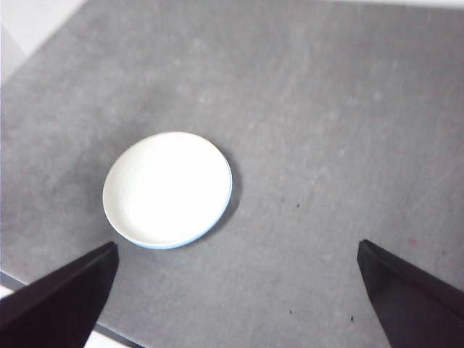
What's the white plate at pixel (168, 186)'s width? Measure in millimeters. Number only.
199
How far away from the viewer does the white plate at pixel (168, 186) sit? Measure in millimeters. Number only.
539
